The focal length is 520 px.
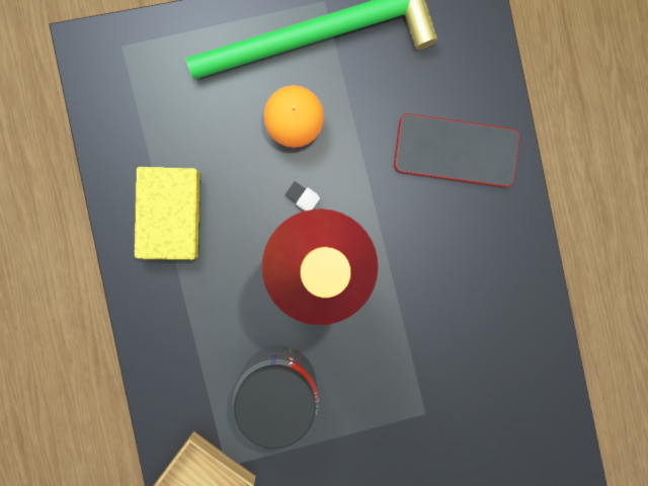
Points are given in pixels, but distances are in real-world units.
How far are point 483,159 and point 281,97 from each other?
25.3cm

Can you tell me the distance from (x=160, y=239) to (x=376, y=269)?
299 millimetres

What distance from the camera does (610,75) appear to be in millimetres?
1609

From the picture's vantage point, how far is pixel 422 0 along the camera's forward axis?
60.8cm

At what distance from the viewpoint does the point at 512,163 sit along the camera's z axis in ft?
2.067

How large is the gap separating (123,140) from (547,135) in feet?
4.481

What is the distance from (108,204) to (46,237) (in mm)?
1069

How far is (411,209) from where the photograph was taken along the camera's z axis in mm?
632

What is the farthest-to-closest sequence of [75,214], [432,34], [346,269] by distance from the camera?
[75,214]
[432,34]
[346,269]

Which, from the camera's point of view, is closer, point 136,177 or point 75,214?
point 136,177

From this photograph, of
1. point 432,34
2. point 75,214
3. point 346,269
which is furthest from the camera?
point 75,214

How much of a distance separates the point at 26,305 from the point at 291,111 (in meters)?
1.312

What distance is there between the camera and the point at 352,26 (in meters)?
0.609

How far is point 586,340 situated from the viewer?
5.257 ft

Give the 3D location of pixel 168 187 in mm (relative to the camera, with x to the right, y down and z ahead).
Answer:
(-176, -62, 588)

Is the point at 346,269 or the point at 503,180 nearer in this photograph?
the point at 346,269

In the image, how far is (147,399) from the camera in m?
0.616

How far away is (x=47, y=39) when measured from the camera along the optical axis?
1527mm

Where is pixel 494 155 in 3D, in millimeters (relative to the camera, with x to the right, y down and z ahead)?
(206, -106, 629)

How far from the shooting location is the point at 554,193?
159.9cm

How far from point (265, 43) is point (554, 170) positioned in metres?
1.267

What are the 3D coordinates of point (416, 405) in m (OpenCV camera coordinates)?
(0.112, 0.197, 0.630)
